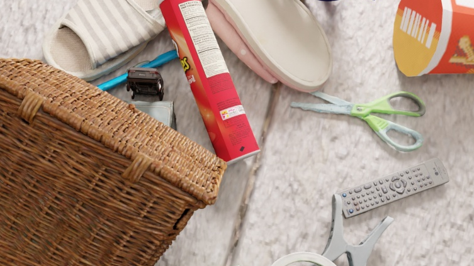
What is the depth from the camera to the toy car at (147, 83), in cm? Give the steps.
Edges: (126, 84), (163, 84)
Actual span across the view ≈ 4.5 cm
Apparent span = 163 - 126 = 37 px
Focal length ≈ 580 px
Depth = focal length · actual span / apparent span = 580 · 4.5 / 37 = 70.5 cm
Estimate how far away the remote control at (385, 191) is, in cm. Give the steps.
Edges: (341, 205), (446, 169)
Actual span across the view ≈ 13.1 cm
Apparent span = √((446 - 341)² + (205 - 169)²) = 111 px
Depth = focal length · actual span / apparent span = 580 · 13.1 / 111 = 68.5 cm
